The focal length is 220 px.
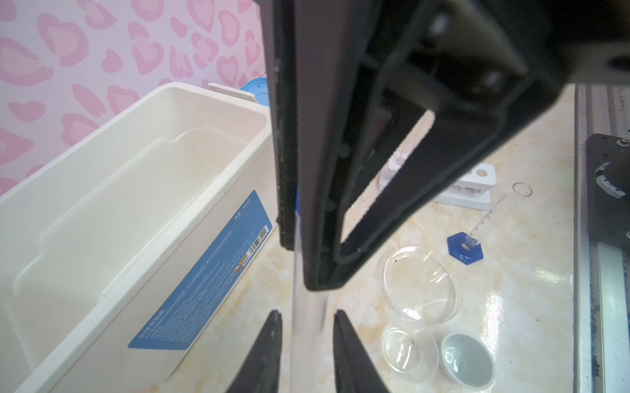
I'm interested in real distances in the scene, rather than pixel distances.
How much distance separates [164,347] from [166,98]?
0.318 m

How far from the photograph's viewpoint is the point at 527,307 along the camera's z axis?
274mm

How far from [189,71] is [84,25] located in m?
0.184

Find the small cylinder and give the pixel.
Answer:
(485, 221)

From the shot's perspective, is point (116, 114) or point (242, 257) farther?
point (116, 114)

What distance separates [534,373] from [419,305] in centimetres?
11.4

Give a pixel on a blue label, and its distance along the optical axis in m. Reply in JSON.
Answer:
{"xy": [202, 272], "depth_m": 0.239}

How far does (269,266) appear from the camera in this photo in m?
0.336

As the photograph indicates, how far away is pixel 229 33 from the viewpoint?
0.566m

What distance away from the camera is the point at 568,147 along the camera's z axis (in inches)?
15.45

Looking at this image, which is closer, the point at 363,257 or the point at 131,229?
the point at 363,257

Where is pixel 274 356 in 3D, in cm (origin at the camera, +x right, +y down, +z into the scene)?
(-1.4, 4.9, 7.3)

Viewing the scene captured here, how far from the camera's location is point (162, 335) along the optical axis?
222 millimetres

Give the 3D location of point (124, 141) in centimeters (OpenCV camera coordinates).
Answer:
(-27.4, -7.5, 30.7)

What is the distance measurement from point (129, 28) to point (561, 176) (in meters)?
0.779

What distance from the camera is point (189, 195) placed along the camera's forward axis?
0.415 meters

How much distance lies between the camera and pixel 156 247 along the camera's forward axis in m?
0.172

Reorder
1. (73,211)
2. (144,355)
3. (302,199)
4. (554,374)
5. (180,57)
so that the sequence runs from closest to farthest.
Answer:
(302,199), (144,355), (554,374), (73,211), (180,57)

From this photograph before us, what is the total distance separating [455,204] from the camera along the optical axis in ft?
1.170

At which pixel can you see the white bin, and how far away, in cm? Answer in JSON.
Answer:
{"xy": [98, 210], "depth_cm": 30.4}

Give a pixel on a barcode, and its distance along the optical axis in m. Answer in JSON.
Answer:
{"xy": [257, 240], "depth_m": 0.322}
